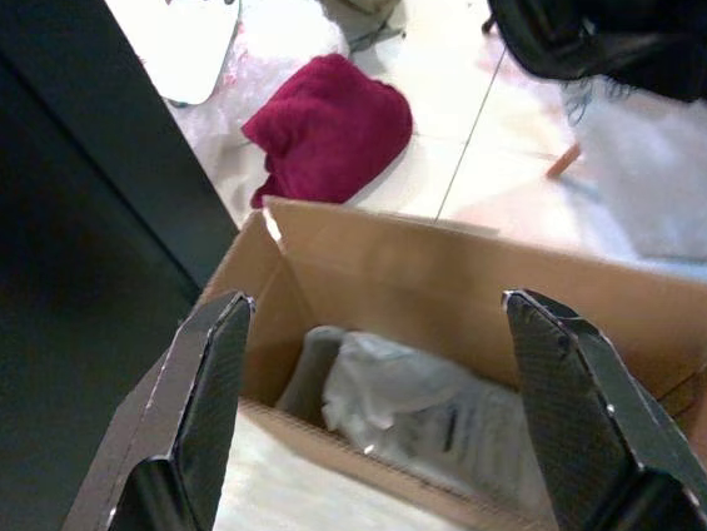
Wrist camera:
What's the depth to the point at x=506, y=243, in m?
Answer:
About 0.431 metres.
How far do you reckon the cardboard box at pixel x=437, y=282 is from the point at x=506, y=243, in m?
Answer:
About 0.101 metres, straight-line.
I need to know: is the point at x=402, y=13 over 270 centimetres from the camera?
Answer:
nope
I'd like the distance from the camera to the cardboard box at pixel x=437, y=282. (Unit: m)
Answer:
I'd estimate 0.514 metres.
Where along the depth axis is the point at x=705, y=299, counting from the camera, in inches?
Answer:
15.3 inches from the camera.
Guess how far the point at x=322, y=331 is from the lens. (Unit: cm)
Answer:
About 69.3 centimetres from the camera.
